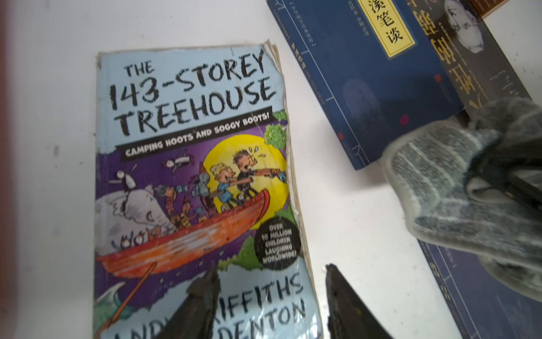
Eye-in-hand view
If the gripper is at the image centre, which way, left or right, must it move in the image to reach the blue book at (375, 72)?
a: left b: right
b
If the gripper pushed the blue book sideways away from itself, which way would the blue book slide, right or left, from the camera's view?
a: right b: left
a
